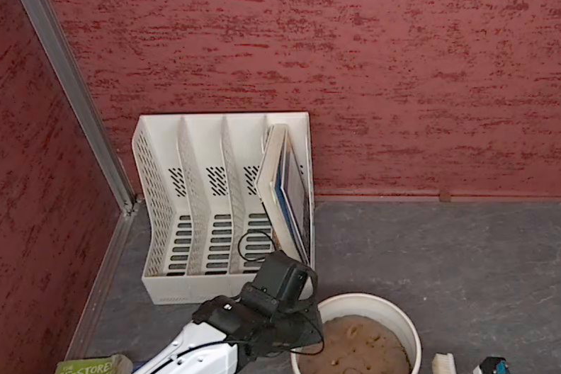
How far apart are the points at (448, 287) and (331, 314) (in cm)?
31.7
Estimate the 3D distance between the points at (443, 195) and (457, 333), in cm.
39.2
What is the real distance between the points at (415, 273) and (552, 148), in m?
0.43
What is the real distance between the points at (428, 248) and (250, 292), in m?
0.59
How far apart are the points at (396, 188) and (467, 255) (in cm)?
25.1
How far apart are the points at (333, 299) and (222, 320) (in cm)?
29.9
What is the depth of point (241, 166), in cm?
110.0
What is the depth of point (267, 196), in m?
0.94
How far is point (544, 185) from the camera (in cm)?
124.2
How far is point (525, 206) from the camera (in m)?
1.23
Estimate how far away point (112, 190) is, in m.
1.21
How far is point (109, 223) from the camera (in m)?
1.21
